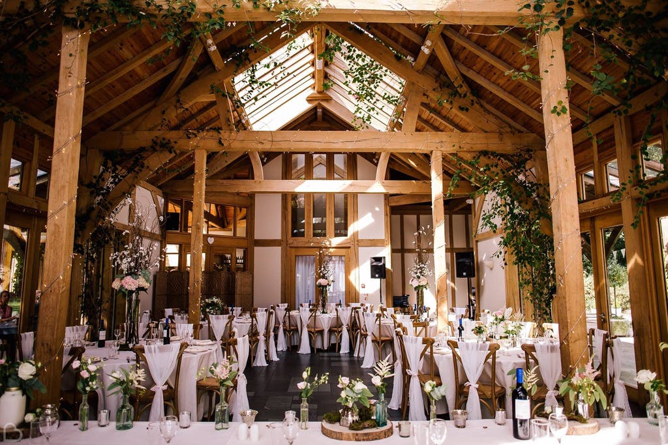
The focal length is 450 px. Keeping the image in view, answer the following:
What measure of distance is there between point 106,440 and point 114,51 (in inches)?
209

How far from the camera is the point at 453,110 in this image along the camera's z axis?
8.49 meters

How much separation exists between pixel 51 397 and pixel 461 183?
9.67 m

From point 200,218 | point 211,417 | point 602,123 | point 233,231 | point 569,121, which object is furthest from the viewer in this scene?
point 233,231

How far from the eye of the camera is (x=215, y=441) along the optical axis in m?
2.41

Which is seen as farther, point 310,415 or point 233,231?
point 233,231

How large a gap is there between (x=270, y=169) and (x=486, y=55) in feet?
27.1

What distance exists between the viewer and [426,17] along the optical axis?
3.97 metres

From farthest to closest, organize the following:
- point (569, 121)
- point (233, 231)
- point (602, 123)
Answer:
point (233, 231)
point (602, 123)
point (569, 121)

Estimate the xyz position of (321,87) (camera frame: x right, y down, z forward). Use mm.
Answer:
(-335, -3565, 11914)

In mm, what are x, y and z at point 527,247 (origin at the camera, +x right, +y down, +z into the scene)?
(3016, 392, 7055)

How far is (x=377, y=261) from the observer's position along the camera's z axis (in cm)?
1248

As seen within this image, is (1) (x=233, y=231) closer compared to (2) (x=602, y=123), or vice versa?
(2) (x=602, y=123)

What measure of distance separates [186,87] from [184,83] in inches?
10.9

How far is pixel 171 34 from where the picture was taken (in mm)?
3938

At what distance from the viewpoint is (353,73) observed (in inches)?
379

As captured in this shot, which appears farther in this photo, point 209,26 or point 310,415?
point 310,415

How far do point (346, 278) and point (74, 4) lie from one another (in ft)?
34.5

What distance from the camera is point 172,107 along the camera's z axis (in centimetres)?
772

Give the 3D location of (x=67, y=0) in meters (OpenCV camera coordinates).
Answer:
(-2.22, -1.85, 3.77)

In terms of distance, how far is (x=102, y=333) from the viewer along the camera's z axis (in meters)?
5.66

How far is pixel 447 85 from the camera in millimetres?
7758

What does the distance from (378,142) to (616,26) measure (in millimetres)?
3884
